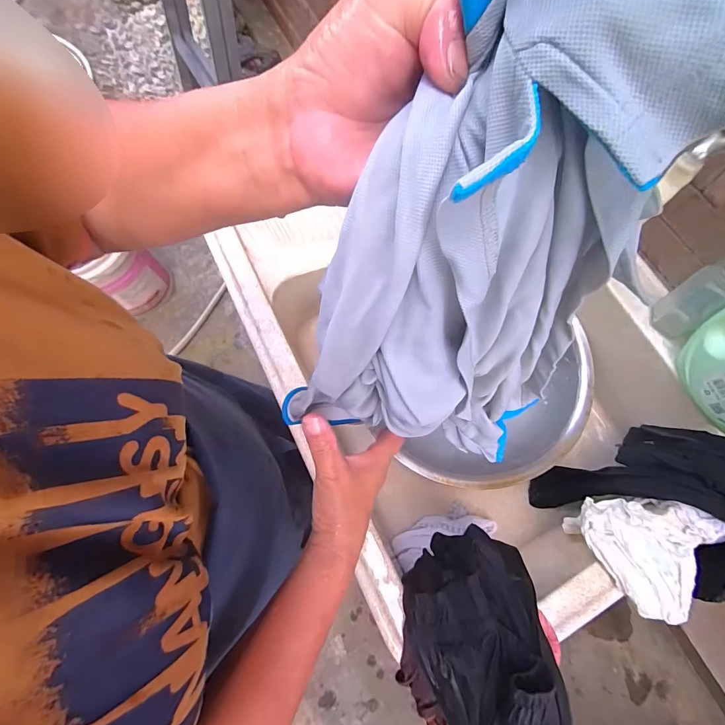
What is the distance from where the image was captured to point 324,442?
0.998ft

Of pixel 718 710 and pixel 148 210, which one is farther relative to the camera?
pixel 718 710

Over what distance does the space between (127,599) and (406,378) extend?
164mm

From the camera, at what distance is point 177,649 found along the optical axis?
0.623ft

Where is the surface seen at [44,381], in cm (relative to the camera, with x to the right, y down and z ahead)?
(-12.9, 0.8, 16.4)

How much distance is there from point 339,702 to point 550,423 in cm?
91.4

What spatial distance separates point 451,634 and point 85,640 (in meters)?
0.301

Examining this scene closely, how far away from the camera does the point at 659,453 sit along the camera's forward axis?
492 millimetres

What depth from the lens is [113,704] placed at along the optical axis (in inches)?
6.46

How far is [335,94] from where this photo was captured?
154mm

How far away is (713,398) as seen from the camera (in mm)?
459

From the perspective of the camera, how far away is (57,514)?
0.162 meters

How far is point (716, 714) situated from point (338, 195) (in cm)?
144.0

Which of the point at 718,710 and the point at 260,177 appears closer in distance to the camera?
the point at 260,177

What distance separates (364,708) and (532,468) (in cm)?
83.7

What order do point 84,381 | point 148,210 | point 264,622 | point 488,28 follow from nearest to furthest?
point 488,28 < point 84,381 < point 148,210 < point 264,622

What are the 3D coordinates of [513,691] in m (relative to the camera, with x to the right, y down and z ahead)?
(0.128, 0.275, 0.306)

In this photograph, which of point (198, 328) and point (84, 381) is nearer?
point (84, 381)

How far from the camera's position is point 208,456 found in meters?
0.296

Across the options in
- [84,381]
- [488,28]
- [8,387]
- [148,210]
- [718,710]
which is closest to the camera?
[488,28]

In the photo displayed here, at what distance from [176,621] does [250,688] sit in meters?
0.114

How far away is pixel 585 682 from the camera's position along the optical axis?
925 mm

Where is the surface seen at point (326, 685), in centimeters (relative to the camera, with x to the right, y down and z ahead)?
(-8.4, 81.3, 96.0)
